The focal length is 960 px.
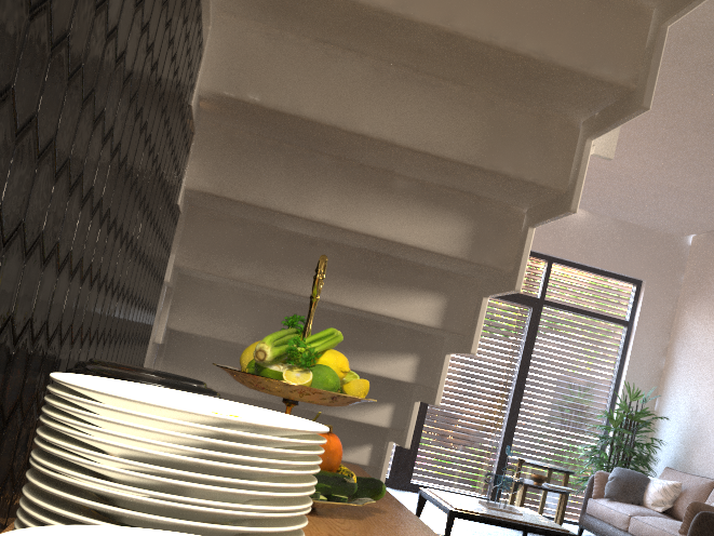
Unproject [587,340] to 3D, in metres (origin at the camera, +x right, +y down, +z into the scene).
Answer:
(2.64, 0.83, 10.80)

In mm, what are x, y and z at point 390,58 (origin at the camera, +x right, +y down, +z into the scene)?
(76, -455, 2148)

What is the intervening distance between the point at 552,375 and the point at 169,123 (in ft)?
31.0

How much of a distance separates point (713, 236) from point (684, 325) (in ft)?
3.41

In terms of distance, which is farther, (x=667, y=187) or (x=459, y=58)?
(x=667, y=187)

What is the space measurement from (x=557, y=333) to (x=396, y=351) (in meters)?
8.04

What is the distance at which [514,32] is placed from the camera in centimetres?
192

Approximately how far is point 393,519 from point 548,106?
1.04 metres

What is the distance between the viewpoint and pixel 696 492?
27.8 ft

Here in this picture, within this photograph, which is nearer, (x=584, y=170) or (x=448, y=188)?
(x=584, y=170)

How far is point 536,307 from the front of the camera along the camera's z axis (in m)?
10.7

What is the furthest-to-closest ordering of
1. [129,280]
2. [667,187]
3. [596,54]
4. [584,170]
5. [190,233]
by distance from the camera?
[667,187], [190,233], [584,170], [596,54], [129,280]

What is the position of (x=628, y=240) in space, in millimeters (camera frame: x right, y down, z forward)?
(3087, -319, 10781)

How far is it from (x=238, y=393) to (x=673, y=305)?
858 centimetres

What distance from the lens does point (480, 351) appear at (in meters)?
10.6

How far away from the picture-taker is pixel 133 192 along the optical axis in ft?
4.70

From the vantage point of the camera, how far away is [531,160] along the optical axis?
221cm

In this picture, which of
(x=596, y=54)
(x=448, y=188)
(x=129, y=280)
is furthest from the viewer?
(x=448, y=188)

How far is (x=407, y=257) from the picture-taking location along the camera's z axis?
2.68 m

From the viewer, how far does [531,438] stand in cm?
1062

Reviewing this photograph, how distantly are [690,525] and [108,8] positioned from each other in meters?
7.24

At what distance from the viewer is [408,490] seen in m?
10.3

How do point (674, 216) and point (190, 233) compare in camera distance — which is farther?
point (674, 216)
